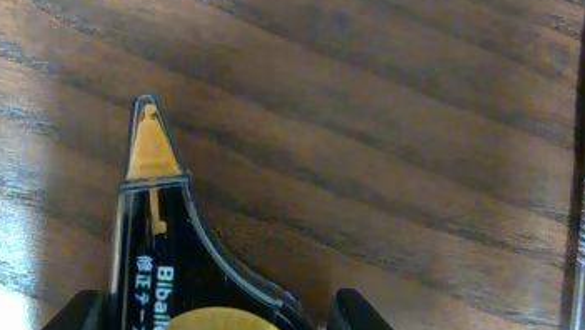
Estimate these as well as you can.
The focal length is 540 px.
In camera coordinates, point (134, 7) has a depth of 90 millimeters.
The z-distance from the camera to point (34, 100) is 89 millimeters.
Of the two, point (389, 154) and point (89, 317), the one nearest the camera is point (89, 317).
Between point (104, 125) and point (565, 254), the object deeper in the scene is point (565, 254).
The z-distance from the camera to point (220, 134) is 96 millimeters.
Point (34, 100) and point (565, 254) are 103 millimeters apart.
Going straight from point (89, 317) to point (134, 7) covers 52 millimeters.
